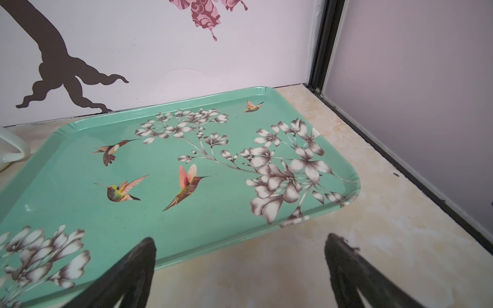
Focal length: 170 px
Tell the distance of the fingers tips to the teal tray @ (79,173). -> Roughly 29.1cm.
